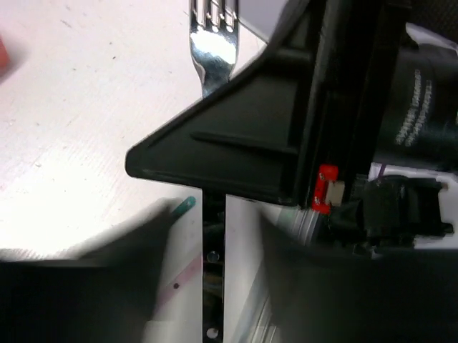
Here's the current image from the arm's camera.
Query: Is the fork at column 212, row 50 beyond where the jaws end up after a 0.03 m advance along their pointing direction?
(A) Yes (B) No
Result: A
